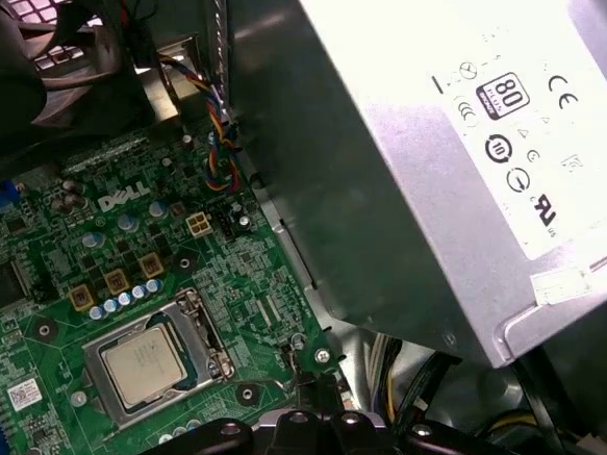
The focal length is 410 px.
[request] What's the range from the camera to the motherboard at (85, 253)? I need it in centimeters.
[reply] 20.9 cm or so.
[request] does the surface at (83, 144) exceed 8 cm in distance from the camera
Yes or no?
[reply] yes
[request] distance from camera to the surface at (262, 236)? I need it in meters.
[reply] Maybe 0.225 m.
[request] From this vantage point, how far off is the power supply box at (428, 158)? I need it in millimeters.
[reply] It's roughly 90 mm from the lens.
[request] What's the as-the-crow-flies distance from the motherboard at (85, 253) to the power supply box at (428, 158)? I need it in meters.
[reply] Looks like 0.185 m.
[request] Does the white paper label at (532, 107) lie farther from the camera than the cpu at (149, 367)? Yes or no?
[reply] no
